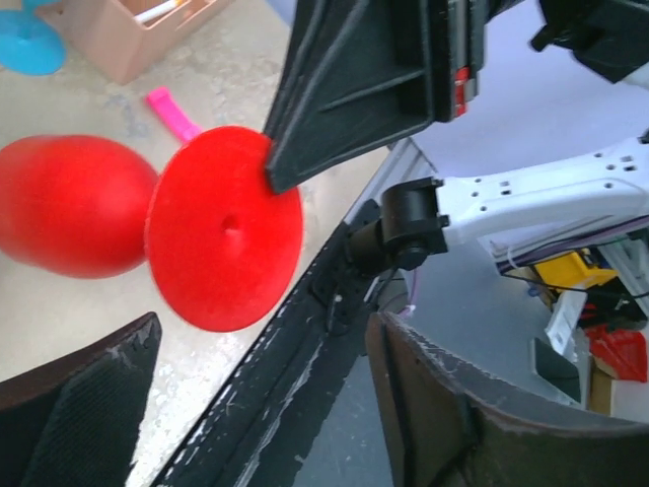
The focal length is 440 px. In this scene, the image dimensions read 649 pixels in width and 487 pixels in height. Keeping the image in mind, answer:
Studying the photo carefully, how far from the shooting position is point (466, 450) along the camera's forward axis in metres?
0.078

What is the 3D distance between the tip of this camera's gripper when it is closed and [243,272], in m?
0.024

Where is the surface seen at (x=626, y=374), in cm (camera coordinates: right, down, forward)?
(178.4, 77.9, 267.9)

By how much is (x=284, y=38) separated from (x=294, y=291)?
413 mm

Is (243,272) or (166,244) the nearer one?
(166,244)

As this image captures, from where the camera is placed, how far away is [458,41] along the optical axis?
0.175 meters

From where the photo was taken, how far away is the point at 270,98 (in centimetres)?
60.4

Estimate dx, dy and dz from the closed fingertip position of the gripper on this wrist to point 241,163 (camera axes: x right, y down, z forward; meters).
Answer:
(-0.012, -0.055, 0.007)

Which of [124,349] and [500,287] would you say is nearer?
[124,349]

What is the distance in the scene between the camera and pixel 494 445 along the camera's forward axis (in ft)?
0.224

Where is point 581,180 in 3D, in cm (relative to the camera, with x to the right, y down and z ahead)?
(24.4, -6.0, 43.0)

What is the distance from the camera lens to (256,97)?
0.586 m

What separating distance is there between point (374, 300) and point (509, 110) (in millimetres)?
359

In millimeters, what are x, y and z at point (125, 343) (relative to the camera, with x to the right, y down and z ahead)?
(-53, 26, 111)

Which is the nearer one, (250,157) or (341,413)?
(250,157)

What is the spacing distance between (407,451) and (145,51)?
1.533 feet

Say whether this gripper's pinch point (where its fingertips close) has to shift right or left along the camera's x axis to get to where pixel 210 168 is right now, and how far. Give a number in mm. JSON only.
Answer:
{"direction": "left", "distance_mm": 20}

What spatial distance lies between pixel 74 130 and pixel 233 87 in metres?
0.221

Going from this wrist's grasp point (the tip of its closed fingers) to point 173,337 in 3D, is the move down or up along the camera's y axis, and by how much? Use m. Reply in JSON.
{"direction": "down", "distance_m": 0.062}

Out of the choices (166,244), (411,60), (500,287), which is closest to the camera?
(166,244)

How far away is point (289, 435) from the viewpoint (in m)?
0.434

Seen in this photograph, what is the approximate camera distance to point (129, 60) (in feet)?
1.411

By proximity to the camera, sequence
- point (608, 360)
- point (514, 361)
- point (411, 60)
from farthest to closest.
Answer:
point (608, 360) → point (514, 361) → point (411, 60)

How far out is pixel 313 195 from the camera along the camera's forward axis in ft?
1.933

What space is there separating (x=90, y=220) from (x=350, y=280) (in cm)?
41.2

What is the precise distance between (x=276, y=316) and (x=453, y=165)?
1.496 feet

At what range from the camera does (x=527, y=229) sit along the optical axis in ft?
2.605
